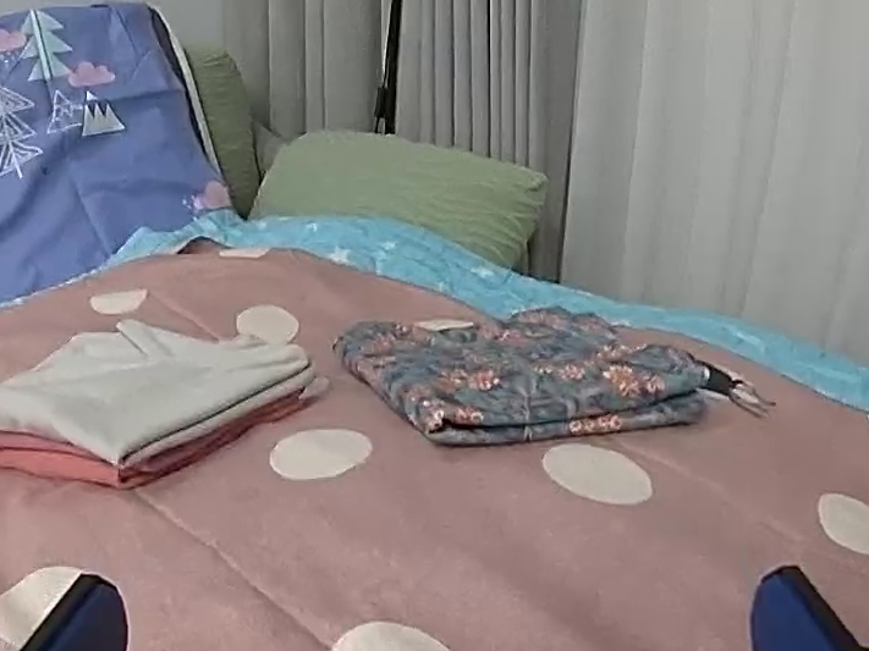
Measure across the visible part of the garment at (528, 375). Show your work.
True size: about 23.8 cm
Endpoints: (372, 387), (702, 363)
Size in pixels = sqrt((702 - 372)^2 + (387 - 363)^2) = 331 px
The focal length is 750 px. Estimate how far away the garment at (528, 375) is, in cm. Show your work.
Distance from the camera = focal length * true size / size in pixels = 750 * 23.8 / 331 = 53.9 cm
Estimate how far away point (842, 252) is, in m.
0.93
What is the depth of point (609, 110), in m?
1.11
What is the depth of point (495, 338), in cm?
63.4
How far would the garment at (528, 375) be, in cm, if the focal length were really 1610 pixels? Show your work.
Distance from the camera = focal length * true size / size in pixels = 1610 * 23.8 / 331 = 115.8 cm
